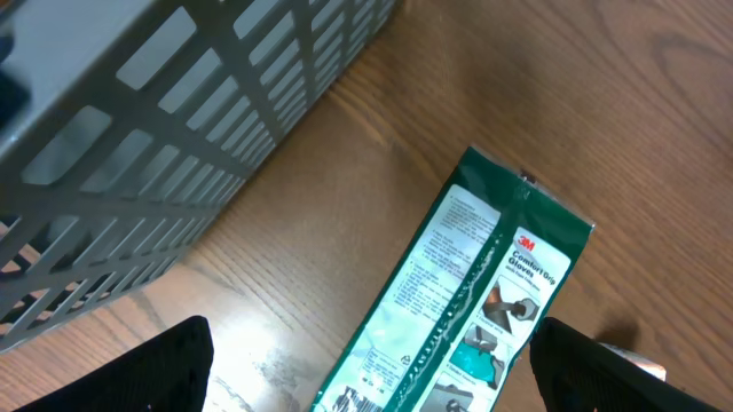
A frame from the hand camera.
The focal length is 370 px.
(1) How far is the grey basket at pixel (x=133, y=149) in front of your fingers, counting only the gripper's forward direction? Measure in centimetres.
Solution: 5.1
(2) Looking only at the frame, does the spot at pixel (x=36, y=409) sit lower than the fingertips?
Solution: yes
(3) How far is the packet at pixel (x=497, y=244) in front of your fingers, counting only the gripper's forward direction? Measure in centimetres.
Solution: 21.3
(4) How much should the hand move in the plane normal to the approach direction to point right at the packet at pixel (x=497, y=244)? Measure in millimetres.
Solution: 115 right, then 103 down
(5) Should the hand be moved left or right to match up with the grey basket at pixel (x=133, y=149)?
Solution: left
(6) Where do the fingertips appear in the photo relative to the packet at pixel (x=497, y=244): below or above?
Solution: below
